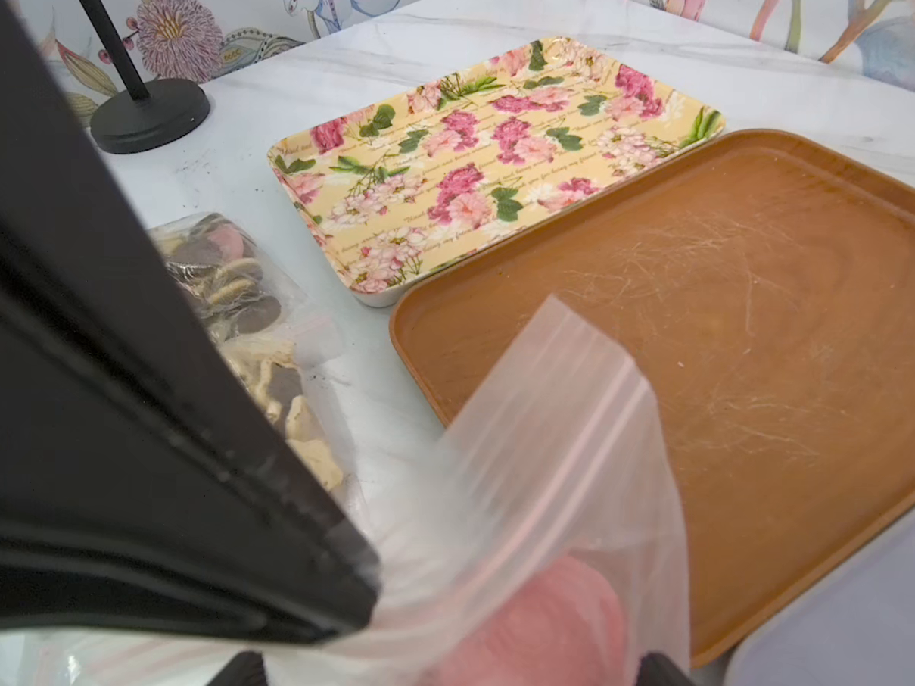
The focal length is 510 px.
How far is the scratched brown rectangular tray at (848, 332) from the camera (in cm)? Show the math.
True size ≈ 23.3 cm
Opposite edges: (640, 177), (900, 513)
Size in pixels = sqrt((900 - 640)^2 + (513 - 177)^2) = 425 px
Distance from the camera = focal length * true size / size in pixels = 510 * 23.3 / 425 = 28.0 cm
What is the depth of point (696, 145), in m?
0.349
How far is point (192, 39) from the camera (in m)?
0.568
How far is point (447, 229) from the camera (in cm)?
34.4
